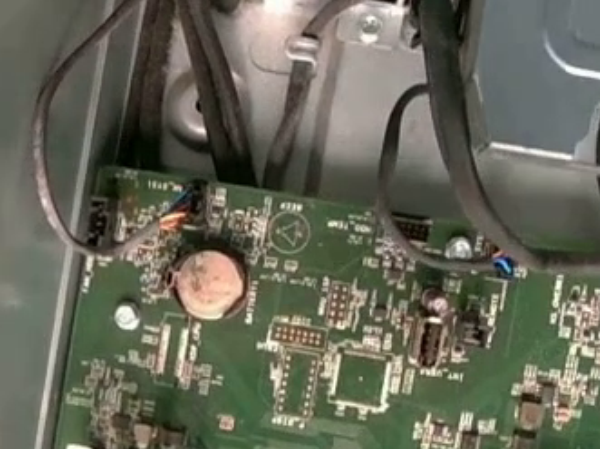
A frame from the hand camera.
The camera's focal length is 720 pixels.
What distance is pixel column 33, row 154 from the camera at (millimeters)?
~175 mm
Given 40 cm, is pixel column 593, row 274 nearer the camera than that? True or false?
True
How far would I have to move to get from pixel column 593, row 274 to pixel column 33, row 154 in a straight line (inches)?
~6.1 in
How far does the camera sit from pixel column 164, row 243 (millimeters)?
~216 mm
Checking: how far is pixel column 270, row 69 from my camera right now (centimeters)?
~23.4 cm
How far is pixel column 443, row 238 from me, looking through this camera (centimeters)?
~21.2 cm
